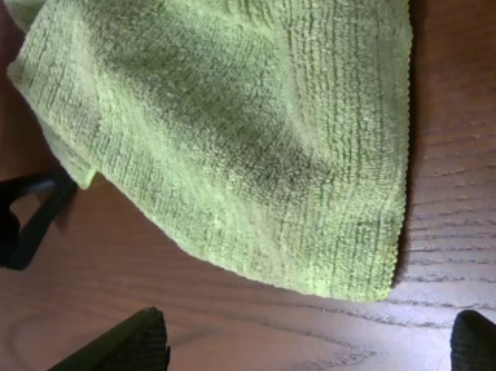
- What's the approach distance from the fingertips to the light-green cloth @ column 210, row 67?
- The light-green cloth @ column 210, row 67 is 135 mm ahead.
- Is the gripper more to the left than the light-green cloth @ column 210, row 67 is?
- no
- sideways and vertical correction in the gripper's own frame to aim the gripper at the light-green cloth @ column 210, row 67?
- Move the gripper 46 mm to the left and 40 mm up.
